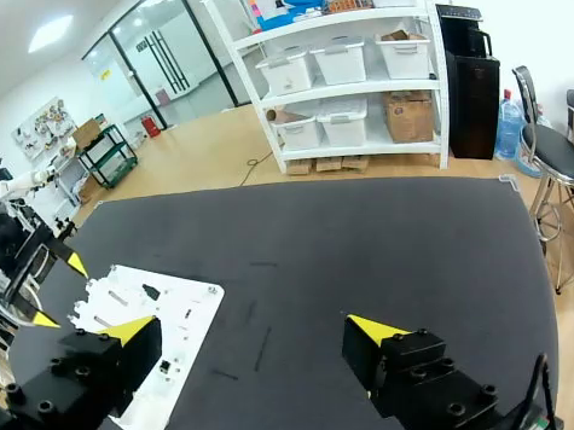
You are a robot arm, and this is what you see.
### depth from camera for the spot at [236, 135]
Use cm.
241.1 cm

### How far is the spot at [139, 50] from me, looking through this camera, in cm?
262.5 cm

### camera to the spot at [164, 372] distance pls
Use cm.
25.9 cm

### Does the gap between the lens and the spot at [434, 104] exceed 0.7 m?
yes

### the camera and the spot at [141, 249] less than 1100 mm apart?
yes

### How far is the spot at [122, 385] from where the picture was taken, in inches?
2.2 in

